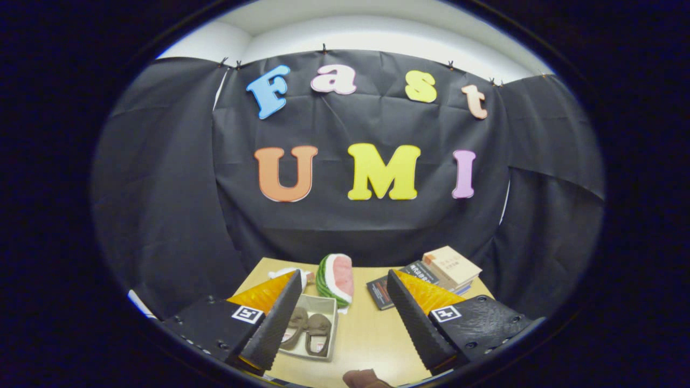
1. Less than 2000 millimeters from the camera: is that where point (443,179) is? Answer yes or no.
yes
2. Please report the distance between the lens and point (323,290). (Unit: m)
0.540 meters, roughly.
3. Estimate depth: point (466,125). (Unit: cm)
Its depth is about 77.3 centimeters.
